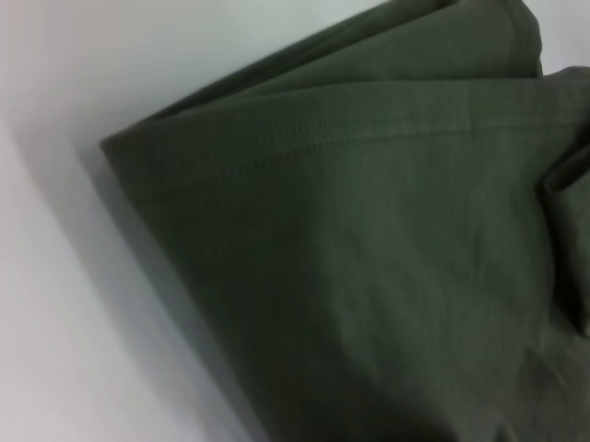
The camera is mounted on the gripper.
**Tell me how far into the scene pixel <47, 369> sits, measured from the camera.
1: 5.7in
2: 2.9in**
1

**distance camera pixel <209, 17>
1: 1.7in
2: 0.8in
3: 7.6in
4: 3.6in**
3

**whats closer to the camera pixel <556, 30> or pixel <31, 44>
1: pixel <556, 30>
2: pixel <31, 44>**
2

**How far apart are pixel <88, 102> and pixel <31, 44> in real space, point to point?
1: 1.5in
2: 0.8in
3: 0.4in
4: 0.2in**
2

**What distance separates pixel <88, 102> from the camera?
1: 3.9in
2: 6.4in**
2

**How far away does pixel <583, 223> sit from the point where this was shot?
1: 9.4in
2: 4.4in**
1

